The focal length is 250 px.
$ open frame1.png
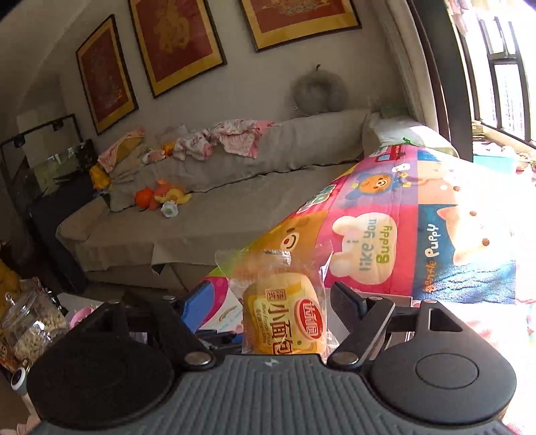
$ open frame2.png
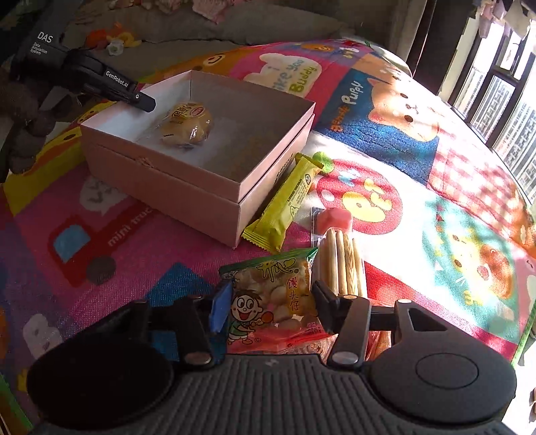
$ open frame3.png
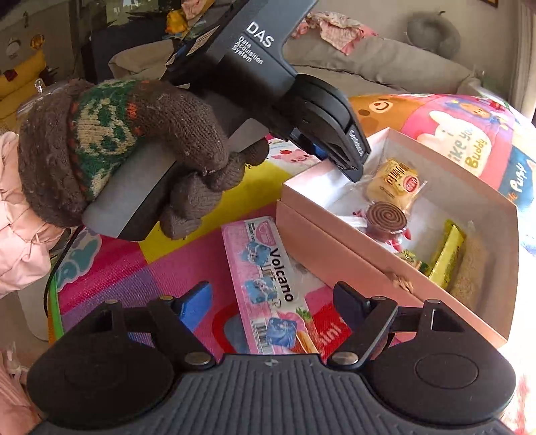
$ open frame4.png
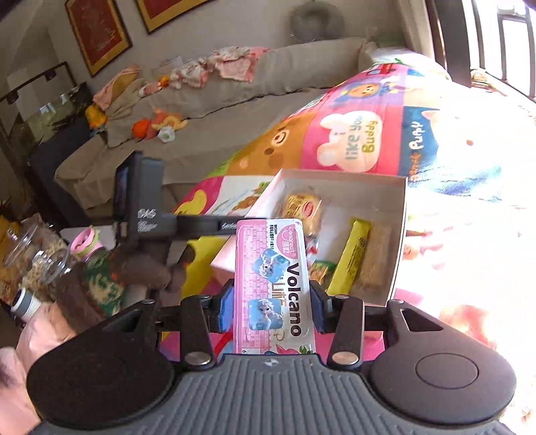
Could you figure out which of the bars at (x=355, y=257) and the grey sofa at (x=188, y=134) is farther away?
the grey sofa
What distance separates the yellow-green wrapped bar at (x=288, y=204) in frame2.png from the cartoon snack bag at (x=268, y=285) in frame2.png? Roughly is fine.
11 cm
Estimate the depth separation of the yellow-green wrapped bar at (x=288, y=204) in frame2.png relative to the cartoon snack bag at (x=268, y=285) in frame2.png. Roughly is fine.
10 cm
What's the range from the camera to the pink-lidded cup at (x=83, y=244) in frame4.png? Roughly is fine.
66 cm
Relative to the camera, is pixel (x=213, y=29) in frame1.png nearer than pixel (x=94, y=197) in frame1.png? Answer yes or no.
yes
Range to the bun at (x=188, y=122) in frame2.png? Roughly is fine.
26 cm
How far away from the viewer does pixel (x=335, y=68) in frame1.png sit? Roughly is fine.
125 cm
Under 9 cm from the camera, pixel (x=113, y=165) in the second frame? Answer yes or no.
no
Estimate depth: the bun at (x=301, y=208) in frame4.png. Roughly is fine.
36 cm
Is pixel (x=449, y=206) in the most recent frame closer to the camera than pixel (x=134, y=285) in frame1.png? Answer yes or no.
yes
